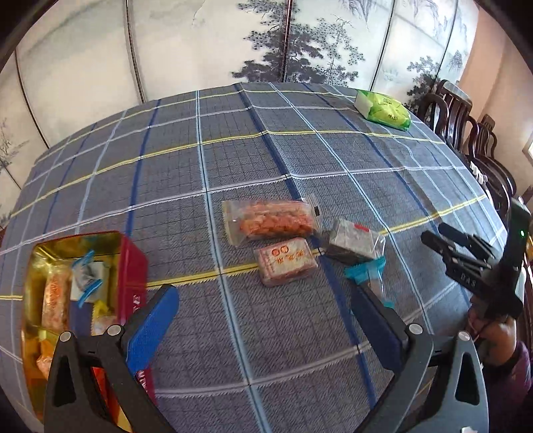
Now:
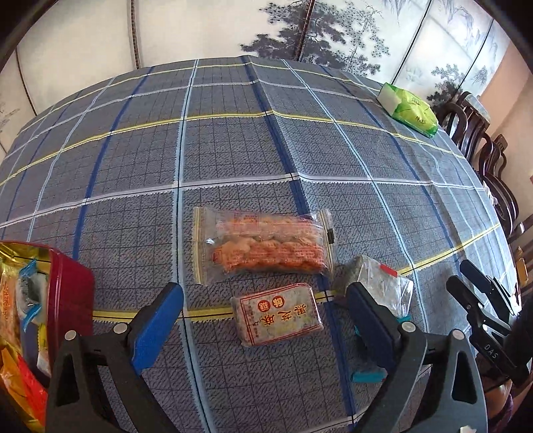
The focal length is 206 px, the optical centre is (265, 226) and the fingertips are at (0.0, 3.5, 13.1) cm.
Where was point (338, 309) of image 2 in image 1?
[330, 260]
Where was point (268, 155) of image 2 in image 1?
[268, 164]
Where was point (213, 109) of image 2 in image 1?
[221, 134]
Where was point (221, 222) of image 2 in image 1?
[241, 207]
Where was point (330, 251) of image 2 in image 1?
[318, 220]
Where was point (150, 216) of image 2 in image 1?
[188, 212]
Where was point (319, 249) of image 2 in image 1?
[309, 217]
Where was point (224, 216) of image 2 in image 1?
[242, 204]
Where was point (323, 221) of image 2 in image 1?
[310, 201]
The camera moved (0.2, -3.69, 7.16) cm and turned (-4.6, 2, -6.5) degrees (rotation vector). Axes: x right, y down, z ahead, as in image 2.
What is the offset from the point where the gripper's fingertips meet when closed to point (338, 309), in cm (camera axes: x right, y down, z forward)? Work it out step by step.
Match in image 1: (330, 260)
Lens distortion: too large to triangulate
Estimated depth: about 13.9 cm
Right of the camera: about 5.5 cm
Down from the camera: about 6.2 cm
From the fingertips = (right, down, depth) - fingertips = (5.5, 6.2, 13.9) - (0.0, 3.5, 13.1) = (5.5, 2.7, 0.8) cm
Between the fingers? no
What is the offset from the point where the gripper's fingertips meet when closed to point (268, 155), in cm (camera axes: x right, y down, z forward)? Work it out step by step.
Match in image 1: (268, 164)
Lens distortion: small
Without the rotation = (268, 164) rotated by (4.6, -2, 6.5) degrees = (269, 146)
Shift in y = 146 - 155 = -9 px, too small to triangulate
Estimated depth: about 20.0 cm
Right of the camera: about 0.4 cm
Down from the camera: about -7.2 cm
From the fingertips = (right, down, depth) - fingertips = (0.4, -7.2, 20.0) - (0.0, 3.5, 13.1) = (0.4, -10.7, 6.9) cm
Between the fingers? no
